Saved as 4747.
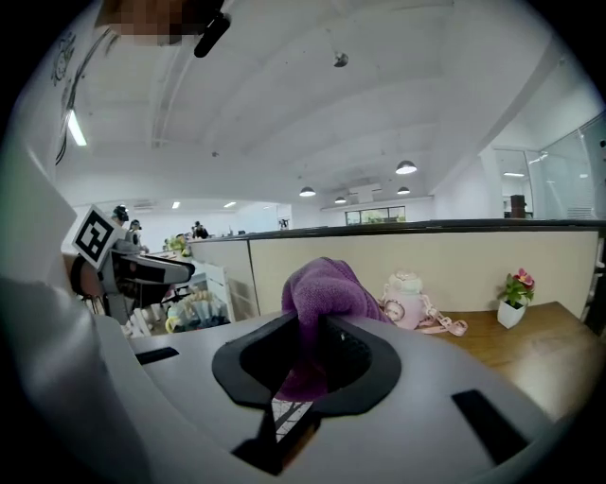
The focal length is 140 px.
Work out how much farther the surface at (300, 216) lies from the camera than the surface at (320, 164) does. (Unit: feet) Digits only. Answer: 4.9
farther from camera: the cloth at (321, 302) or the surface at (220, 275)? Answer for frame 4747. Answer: surface at (220, 275)
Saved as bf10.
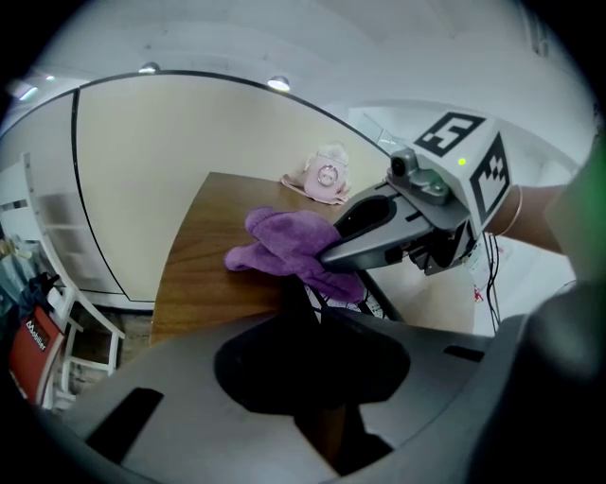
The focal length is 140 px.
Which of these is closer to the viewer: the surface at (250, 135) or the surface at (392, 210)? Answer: surface at (392, 210)
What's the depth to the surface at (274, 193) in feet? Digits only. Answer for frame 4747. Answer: 16.1
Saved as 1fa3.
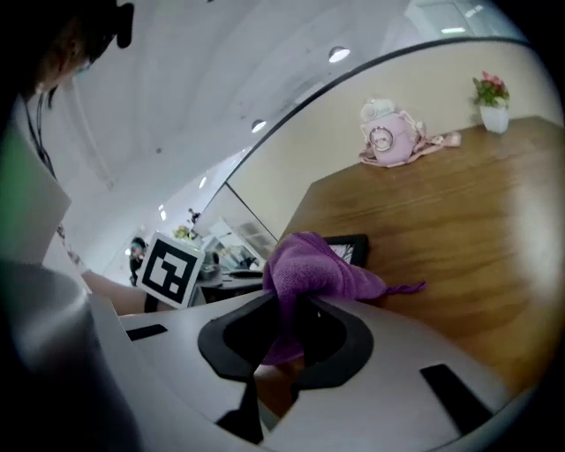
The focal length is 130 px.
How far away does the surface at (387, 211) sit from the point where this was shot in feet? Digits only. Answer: 0.6
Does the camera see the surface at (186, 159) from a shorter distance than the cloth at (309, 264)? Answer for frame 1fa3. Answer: no
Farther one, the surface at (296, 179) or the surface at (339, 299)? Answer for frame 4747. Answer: surface at (296, 179)
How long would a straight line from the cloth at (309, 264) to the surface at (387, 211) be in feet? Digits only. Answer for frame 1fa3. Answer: 0.6
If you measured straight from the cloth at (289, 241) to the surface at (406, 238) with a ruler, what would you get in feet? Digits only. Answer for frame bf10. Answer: 0.3
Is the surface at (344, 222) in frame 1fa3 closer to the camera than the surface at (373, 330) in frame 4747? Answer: no
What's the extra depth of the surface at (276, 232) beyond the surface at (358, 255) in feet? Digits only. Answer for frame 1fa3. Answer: 2.5
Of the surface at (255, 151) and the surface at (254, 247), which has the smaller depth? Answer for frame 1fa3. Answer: surface at (255, 151)
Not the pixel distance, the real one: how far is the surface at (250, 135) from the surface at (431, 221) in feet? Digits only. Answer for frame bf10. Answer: 1.4
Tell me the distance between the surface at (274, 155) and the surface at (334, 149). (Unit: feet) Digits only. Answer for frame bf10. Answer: 0.6
